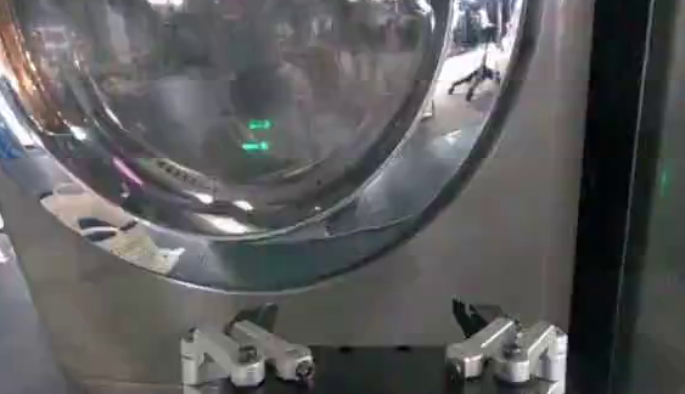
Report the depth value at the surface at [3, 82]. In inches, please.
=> ~18.8 inches
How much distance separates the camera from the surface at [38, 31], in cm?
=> ~48.4 centimeters
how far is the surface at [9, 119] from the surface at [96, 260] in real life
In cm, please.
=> ~21.3 centimeters
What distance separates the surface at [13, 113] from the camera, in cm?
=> ~48.3 centimeters
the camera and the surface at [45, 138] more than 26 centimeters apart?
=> yes
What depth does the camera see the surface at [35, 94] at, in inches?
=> ~19.4 inches
